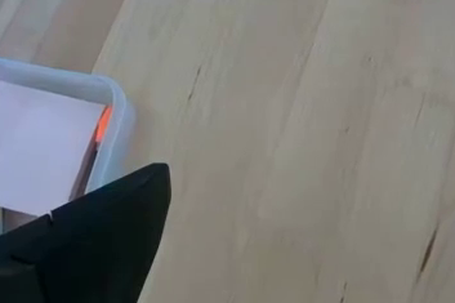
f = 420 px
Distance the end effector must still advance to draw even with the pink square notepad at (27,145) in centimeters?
14.3 cm
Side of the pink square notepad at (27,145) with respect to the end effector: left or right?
Left
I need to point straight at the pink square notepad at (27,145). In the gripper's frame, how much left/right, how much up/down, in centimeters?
Left: 17.1 cm, then down: 5.0 cm
